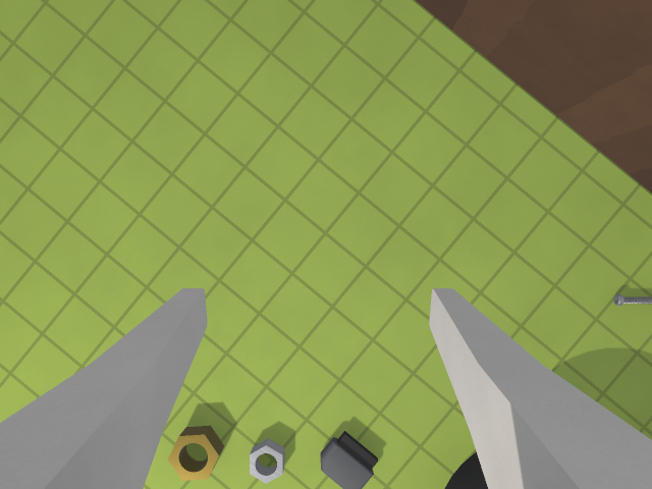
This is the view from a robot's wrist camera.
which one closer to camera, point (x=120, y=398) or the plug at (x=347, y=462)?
Point (x=120, y=398).
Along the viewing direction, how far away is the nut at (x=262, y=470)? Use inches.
11.0 inches.
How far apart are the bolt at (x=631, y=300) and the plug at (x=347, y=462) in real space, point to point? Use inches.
7.4 inches.
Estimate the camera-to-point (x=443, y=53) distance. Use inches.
11.1 inches.
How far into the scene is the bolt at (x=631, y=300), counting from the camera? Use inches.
10.9 inches.
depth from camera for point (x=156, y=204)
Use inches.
11.2 inches.
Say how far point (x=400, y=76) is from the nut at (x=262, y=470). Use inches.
9.7 inches.
